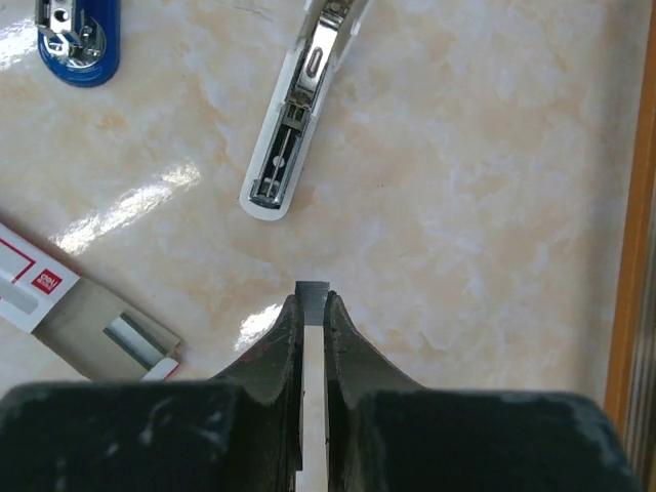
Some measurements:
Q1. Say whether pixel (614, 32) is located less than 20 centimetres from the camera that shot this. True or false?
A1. False

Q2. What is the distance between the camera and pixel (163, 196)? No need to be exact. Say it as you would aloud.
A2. Twenty-three centimetres

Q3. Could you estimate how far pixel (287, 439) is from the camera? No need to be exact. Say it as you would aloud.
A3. Five centimetres

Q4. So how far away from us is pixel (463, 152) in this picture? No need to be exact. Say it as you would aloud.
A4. Twenty-eight centimetres

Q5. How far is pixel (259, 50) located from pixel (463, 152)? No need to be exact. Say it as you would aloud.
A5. Fifteen centimetres

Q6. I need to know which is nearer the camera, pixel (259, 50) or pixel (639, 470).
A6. Pixel (259, 50)

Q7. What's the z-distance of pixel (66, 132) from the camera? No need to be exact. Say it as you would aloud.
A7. Twenty-two centimetres

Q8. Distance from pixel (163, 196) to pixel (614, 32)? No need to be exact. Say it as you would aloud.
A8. Thirty-four centimetres

